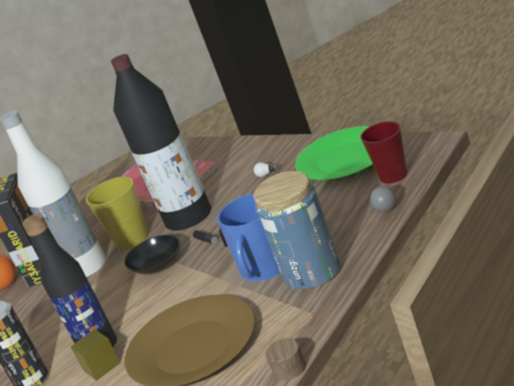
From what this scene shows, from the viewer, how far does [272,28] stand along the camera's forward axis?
3541 mm

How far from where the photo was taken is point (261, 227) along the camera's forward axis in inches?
56.30

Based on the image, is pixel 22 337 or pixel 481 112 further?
pixel 481 112

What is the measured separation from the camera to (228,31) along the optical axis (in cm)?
333.1

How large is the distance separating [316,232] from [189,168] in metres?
0.359

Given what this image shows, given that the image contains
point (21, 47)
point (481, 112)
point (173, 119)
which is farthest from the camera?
point (21, 47)

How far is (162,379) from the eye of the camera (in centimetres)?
132.5

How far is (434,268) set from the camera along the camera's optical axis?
924 mm

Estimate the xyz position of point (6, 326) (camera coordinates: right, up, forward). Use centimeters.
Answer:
(-35.0, -18.7, 137.1)

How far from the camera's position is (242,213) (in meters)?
1.509

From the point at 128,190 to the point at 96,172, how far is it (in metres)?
2.720

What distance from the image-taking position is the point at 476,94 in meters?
3.758

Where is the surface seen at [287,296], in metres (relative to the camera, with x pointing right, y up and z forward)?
(0.045, -0.149, 1.415)

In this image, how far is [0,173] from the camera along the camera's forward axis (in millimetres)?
4146

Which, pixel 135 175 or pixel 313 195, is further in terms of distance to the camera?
pixel 135 175

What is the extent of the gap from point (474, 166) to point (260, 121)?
761mm

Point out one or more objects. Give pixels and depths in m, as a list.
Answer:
- cup (119, 211): 1.644 m
- block (95, 355): 1.382 m

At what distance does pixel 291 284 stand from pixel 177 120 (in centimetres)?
311.7
